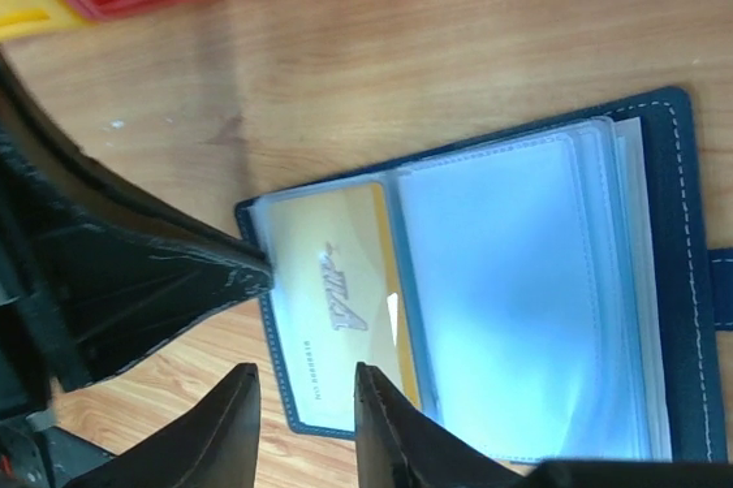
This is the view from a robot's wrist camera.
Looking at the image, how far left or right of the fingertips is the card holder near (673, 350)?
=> 10.2 centimetres to the right
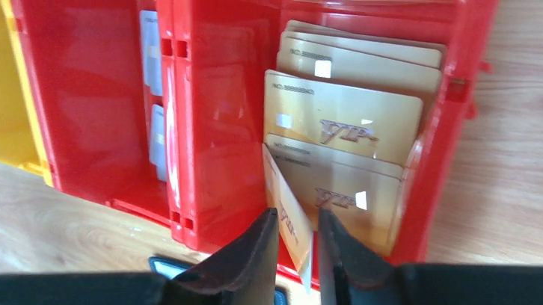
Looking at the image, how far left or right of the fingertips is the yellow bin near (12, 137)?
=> 25.2 centimetres to the left
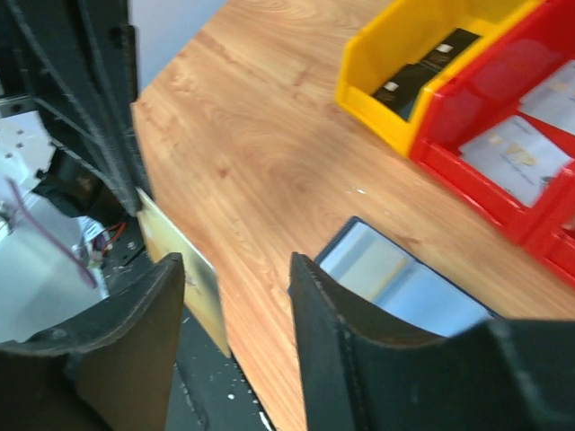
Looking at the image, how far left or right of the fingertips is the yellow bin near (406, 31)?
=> 18.0 centimetres to the right
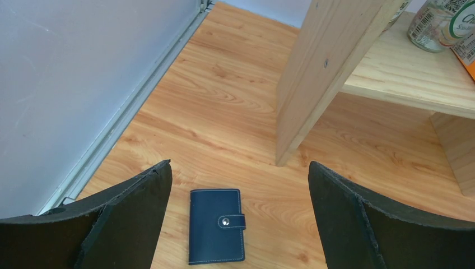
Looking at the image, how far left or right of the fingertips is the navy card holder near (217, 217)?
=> 3.5 centimetres to the left
